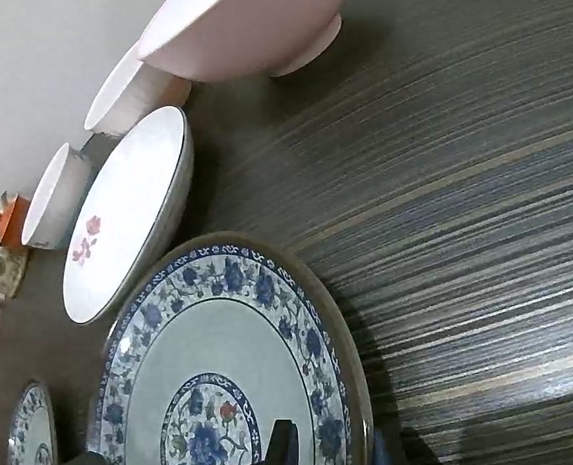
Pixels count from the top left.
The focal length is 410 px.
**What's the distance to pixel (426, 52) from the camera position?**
Approximately 18.2 centimetres.

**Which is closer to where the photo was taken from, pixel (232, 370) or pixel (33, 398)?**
Pixel (232, 370).

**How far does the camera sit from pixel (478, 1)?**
Approximately 17.7 centimetres.

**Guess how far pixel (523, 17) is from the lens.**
Approximately 15.4 centimetres.

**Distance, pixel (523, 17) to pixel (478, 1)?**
Approximately 3.2 centimetres.

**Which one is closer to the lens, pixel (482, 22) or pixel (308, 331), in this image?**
Pixel (308, 331).

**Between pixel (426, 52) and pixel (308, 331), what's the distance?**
Approximately 14.7 centimetres.

